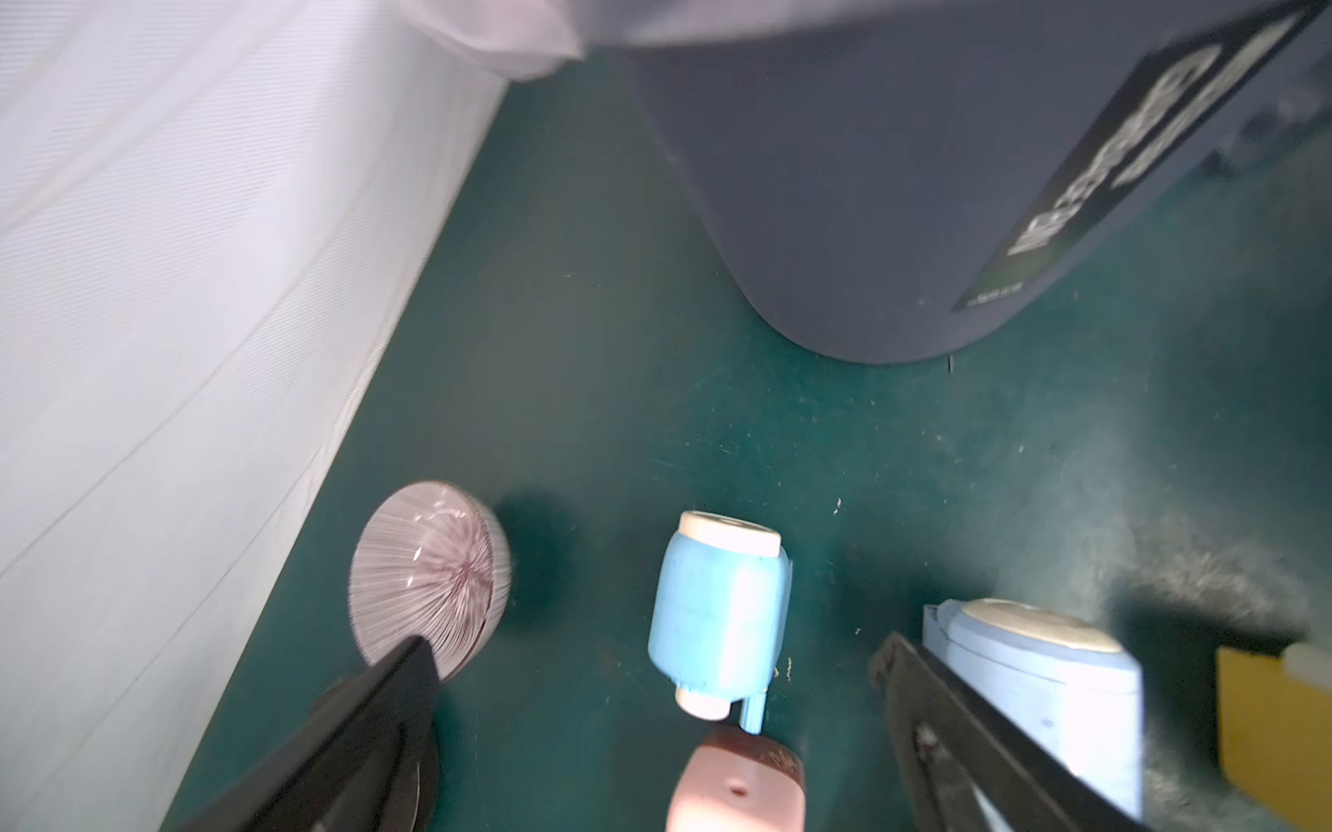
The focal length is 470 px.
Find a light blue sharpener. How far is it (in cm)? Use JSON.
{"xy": [723, 591], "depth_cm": 20.2}
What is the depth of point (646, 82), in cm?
9.8
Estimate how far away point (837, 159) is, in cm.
9.6
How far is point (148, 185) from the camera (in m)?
0.27
